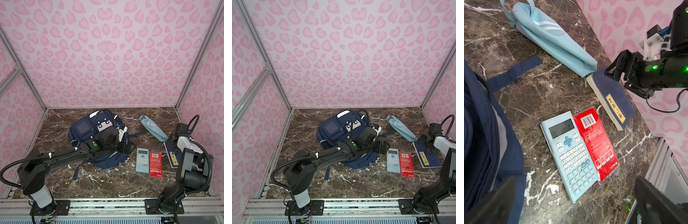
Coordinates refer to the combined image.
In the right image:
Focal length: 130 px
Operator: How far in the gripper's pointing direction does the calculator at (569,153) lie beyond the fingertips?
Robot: 0.140 m
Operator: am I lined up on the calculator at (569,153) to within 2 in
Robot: no
